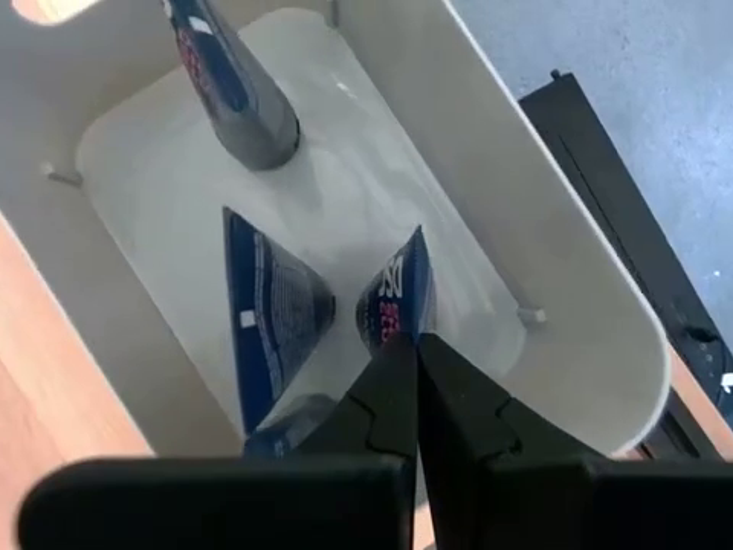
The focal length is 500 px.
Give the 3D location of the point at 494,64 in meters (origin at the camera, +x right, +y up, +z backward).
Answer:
(0.270, 0.446, -1.044)

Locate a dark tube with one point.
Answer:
(396, 295)

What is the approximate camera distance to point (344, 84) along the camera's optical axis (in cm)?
20.3

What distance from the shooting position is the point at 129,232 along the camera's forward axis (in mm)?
201

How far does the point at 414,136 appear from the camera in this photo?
197 mm

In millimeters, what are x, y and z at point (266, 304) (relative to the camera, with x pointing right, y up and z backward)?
(-22, -6, -109)

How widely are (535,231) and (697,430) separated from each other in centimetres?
10.6

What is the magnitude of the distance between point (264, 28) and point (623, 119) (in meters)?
1.05

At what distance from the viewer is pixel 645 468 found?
0.04 metres

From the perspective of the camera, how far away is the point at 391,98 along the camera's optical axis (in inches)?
7.68

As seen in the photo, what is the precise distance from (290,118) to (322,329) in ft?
0.26

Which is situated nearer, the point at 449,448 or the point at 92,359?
the point at 449,448

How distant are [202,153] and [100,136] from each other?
0.04m

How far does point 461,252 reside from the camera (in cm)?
20.1

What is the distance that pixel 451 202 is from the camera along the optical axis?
200 millimetres

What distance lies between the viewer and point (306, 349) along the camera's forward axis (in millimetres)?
145

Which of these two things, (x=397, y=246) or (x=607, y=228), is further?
(x=607, y=228)

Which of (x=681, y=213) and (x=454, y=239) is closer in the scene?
(x=454, y=239)
